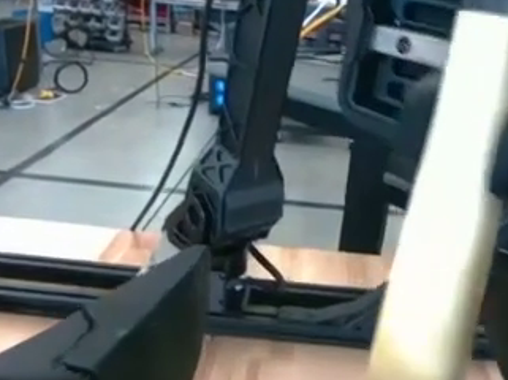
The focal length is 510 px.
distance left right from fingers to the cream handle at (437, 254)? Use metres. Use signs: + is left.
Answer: -0.013
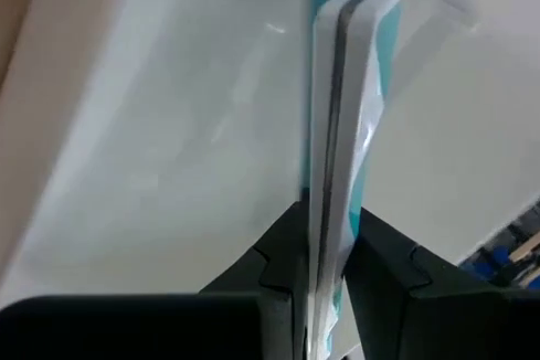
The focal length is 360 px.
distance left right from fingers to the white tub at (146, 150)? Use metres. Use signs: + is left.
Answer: 0.062
